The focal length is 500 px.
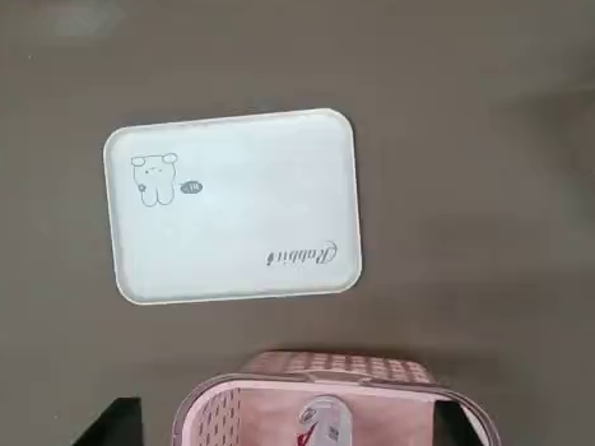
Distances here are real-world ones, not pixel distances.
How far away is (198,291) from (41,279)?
0.209m

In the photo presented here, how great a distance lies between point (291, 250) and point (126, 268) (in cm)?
21.2

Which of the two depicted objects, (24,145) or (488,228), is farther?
(24,145)

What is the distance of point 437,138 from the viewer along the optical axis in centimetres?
59.0

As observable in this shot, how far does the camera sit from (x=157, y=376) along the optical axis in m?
0.634

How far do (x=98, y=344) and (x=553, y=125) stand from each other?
626 millimetres

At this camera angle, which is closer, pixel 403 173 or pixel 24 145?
pixel 403 173

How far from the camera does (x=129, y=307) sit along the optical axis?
0.636 meters

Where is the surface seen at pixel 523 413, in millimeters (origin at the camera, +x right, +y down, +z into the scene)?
(277, 234, 584)

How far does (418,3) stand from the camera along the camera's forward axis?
589 millimetres

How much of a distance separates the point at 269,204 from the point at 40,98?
32.3cm

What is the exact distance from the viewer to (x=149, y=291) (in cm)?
63.2

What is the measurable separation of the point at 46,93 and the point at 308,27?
341 mm

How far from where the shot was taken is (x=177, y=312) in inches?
24.77

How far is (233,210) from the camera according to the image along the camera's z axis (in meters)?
0.618

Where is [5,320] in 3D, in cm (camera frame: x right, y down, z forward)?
(-38.3, 12.9, 65.5)

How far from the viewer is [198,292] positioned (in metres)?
0.625

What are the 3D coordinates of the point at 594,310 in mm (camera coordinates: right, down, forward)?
(357, 105, 573)

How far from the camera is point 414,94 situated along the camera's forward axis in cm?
59.2

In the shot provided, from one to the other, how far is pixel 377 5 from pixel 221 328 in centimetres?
43.7
